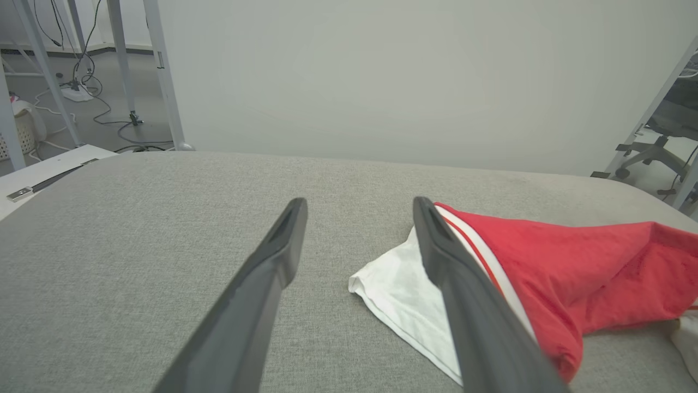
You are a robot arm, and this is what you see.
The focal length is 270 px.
The point at column 267, row 130 lies at roughly 60.7 centimeters from the camera.
The point at column 82, row 101 lies at roughly 124.8 centimeters from the camera.
The point at column 72, row 265 lies at roughly 20.8 centimeters from the camera.
The point at column 413, row 137 lies at roughly 63.2 centimeters from the camera.
The point at column 319, row 91 lies at roughly 56.4 centimeters from the camera.
